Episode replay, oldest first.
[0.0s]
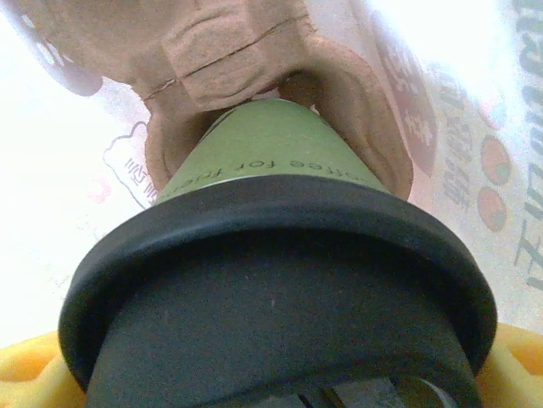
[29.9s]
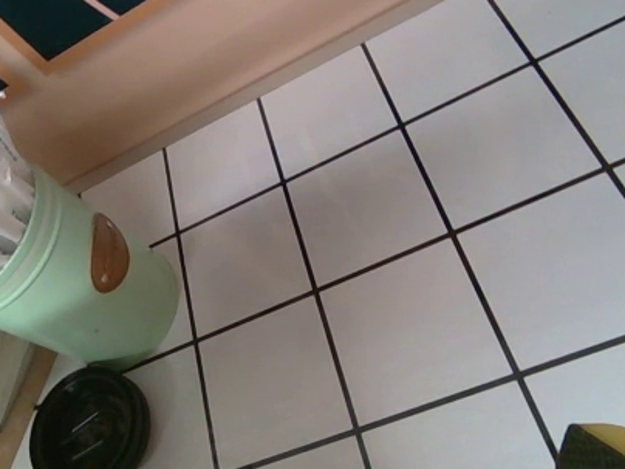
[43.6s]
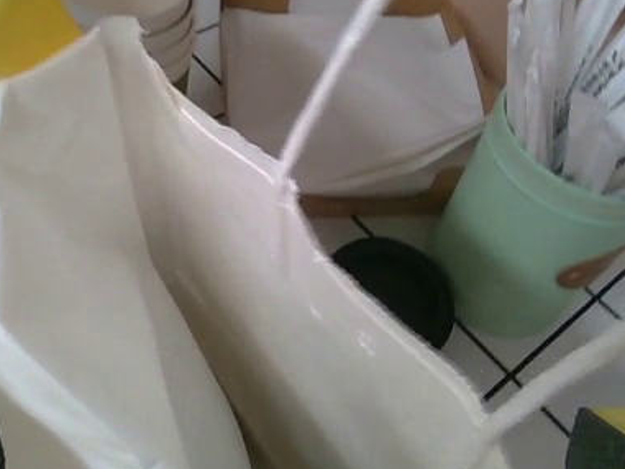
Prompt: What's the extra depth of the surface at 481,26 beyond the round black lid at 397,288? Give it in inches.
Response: Approximately 7 inches.

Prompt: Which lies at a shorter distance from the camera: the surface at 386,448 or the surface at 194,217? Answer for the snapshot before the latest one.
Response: The surface at 386,448.

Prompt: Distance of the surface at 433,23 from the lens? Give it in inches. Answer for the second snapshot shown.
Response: Depth: 20 inches.

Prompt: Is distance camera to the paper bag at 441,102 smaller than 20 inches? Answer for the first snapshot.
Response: yes

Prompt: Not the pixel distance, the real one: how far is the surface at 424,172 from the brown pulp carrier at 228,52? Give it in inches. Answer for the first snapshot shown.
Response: Close to 6 inches.

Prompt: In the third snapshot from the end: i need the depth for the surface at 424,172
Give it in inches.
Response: The depth is 8 inches.

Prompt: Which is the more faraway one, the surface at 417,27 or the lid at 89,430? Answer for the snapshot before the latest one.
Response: Probably the surface at 417,27.

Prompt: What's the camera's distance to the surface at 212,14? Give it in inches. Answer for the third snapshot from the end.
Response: 5 inches.

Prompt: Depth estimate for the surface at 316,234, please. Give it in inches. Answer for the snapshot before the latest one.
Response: That's 18 inches.

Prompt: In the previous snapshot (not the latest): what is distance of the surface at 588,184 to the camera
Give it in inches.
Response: It's roughly 16 inches from the lens.

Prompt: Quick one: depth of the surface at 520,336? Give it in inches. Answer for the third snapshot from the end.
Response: Approximately 3 inches.

